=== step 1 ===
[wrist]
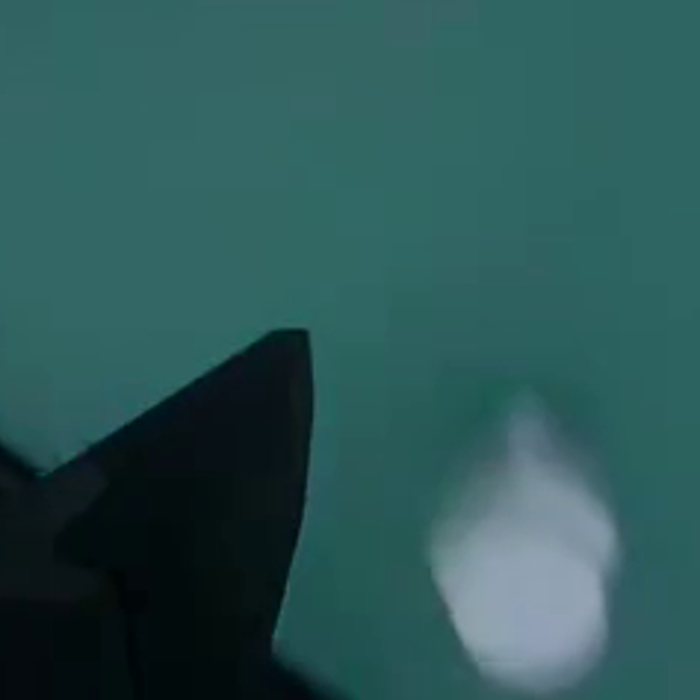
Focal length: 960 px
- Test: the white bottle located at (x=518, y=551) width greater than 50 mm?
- yep
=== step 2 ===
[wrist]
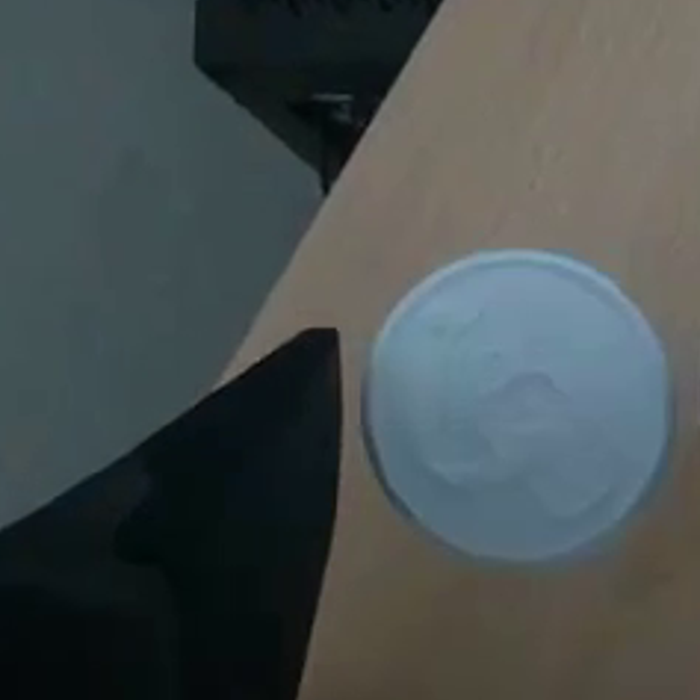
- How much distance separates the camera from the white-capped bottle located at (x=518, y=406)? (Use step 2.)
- 100 mm or so.
